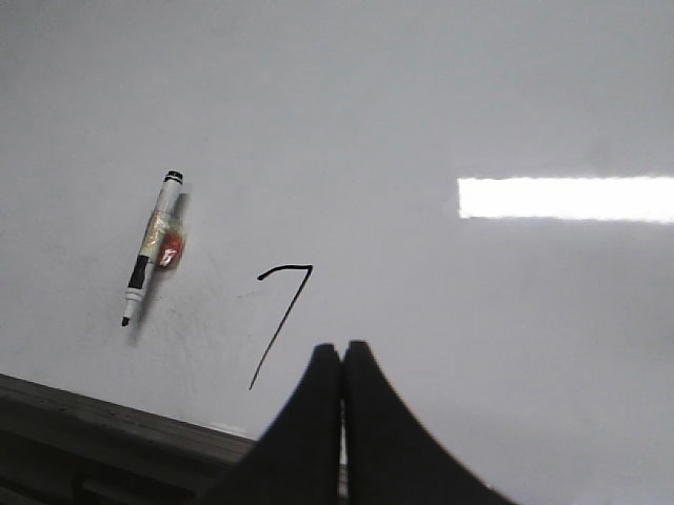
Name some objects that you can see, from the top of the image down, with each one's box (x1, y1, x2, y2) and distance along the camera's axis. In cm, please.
1. white black marker: [121, 171, 182, 326], 43.2 cm
2. small red object: [158, 231, 184, 268], 44.0 cm

